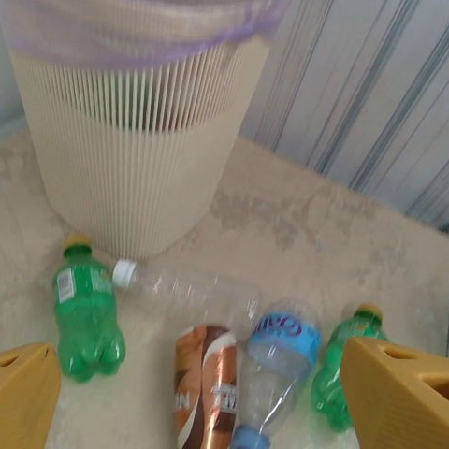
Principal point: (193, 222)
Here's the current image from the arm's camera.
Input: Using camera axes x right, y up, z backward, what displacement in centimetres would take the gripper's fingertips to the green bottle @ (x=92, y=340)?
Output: [-9.3, -7.4, -23.8]
